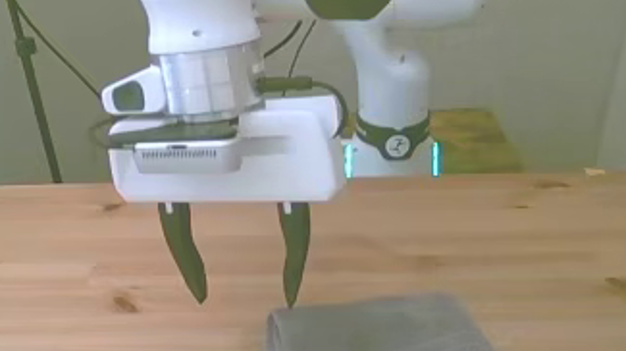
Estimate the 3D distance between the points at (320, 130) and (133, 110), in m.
0.151
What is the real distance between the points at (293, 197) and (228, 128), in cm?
7.5
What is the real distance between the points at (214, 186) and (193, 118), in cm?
6.1
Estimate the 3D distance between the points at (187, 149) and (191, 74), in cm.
7.7
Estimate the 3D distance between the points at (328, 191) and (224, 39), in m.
0.139
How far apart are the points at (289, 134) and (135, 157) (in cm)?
14.1
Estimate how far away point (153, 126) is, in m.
0.607
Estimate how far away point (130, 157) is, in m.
0.639
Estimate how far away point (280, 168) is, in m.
0.595
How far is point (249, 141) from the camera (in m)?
0.598
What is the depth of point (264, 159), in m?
0.596
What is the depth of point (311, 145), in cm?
57.8
